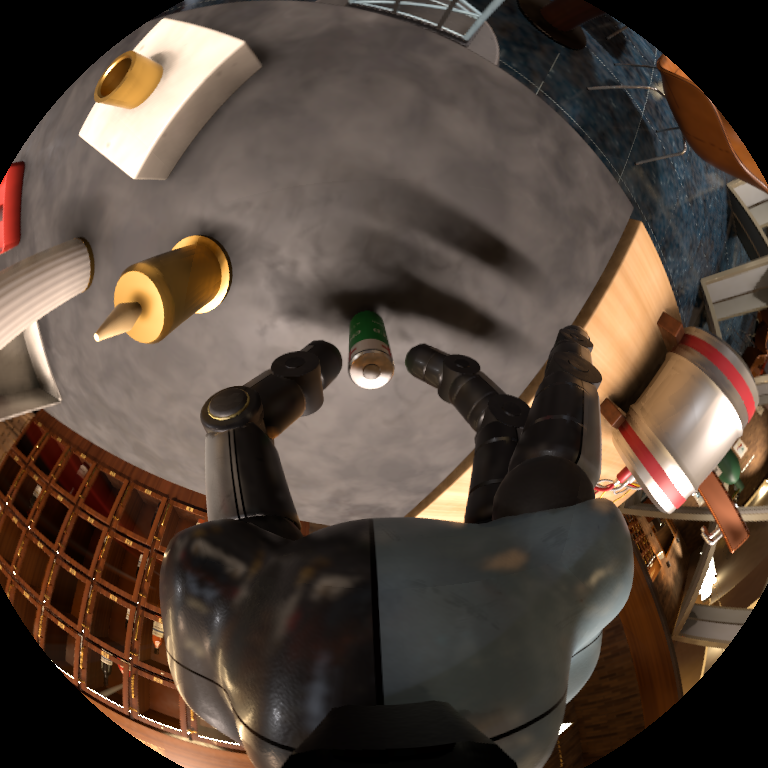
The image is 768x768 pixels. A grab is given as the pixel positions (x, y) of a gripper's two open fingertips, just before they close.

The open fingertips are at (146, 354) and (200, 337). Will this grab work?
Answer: No

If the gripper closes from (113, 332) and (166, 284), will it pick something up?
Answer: Yes

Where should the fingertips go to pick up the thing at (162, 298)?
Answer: [[130, 256], [153, 357]]

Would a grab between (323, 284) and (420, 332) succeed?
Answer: No

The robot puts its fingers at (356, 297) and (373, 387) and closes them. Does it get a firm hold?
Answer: Yes

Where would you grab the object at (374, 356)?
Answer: [[332, 350], [405, 342]]

